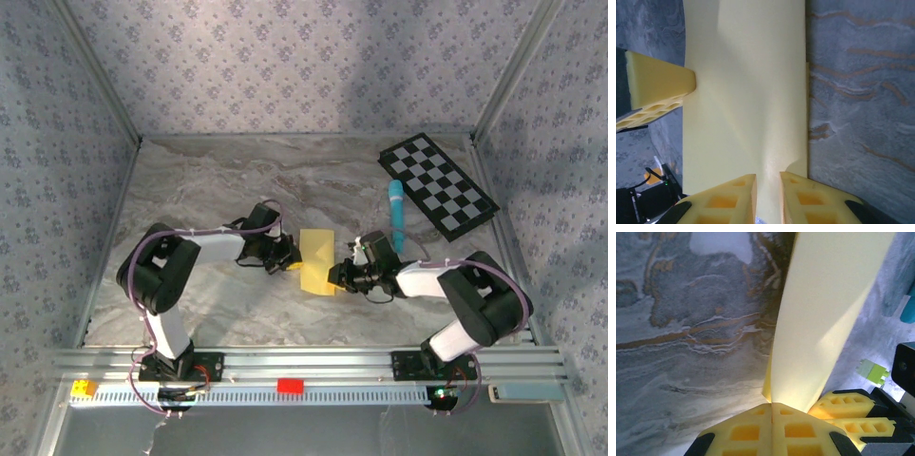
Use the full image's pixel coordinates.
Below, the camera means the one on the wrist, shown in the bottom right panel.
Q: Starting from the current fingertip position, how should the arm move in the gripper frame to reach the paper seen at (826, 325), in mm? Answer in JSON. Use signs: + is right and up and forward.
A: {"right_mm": 34, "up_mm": 34, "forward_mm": 38}
